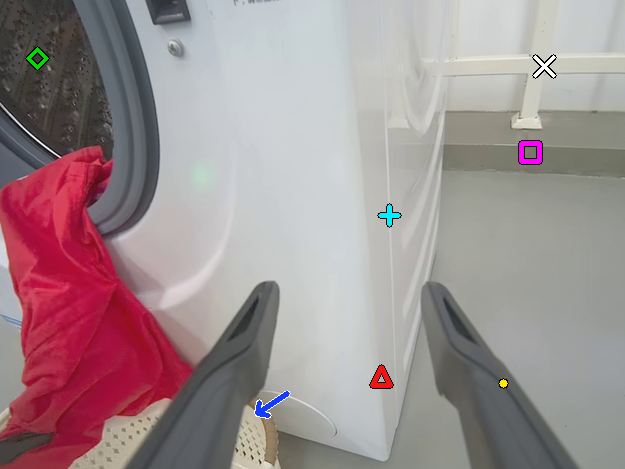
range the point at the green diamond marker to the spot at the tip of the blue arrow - 60.4 cm.
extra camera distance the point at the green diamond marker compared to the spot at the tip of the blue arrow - 22.4 cm.
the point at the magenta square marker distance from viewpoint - 88.9 cm.
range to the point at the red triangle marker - 29.6 cm.
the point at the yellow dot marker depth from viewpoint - 6.7 cm.
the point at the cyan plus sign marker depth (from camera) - 24.8 cm.
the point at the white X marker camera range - 89.5 cm.
